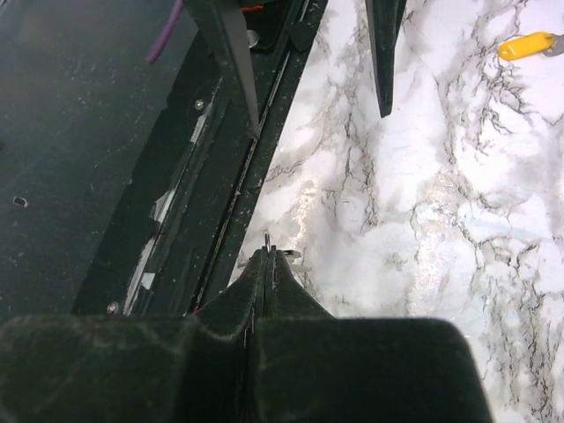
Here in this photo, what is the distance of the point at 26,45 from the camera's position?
20.35 inches

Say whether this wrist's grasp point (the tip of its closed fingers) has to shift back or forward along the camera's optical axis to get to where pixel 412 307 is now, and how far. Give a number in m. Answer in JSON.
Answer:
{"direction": "forward", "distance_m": 0.135}

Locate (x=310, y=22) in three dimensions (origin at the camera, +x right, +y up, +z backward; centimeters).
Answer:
(3.2, 23.4, -42.1)

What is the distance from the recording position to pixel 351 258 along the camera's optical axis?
308mm

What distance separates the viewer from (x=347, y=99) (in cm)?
36.8

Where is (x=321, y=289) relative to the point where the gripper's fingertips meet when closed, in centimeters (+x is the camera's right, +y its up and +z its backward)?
(3.8, -4.7, -15.5)

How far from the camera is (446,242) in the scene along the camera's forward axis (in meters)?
0.30

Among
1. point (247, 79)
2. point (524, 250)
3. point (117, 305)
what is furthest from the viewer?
point (117, 305)

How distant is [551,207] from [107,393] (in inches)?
13.92

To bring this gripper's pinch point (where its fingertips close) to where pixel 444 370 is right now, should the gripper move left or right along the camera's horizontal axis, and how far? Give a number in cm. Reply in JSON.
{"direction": "right", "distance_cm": 2.0}

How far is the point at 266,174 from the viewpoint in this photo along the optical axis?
36.1 centimetres

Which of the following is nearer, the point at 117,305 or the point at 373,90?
the point at 117,305

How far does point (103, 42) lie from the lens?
0.48 metres

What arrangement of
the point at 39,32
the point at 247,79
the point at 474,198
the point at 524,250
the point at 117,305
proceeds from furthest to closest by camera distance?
the point at 39,32
the point at 117,305
the point at 474,198
the point at 524,250
the point at 247,79

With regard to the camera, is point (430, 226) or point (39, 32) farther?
point (39, 32)

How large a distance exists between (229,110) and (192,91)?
0.189 feet

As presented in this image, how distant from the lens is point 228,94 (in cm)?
40.2

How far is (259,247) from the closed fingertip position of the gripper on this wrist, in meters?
0.18

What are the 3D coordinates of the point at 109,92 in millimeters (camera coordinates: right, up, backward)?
(-226, 157, -444)

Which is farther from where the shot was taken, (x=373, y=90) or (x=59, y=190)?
(x=59, y=190)

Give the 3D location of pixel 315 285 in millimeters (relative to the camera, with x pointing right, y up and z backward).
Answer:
(28, -64, -306)

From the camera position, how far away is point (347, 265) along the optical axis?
1.007 ft

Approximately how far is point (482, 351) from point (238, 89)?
0.26 metres

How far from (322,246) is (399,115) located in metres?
0.16

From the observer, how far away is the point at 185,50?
1.445 feet

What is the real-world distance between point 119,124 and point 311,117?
23.6 cm

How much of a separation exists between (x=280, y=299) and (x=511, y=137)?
32.2 centimetres
